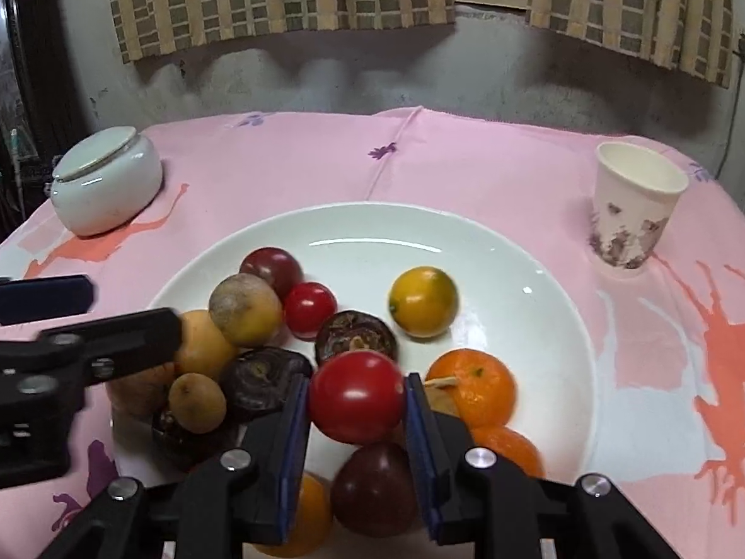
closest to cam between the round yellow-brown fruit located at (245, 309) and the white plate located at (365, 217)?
The round yellow-brown fruit
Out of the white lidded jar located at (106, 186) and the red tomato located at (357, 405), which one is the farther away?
The white lidded jar
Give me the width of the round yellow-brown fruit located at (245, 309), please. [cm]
3.5cm
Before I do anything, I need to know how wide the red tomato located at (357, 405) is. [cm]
2.7cm
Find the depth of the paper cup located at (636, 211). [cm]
20.1cm
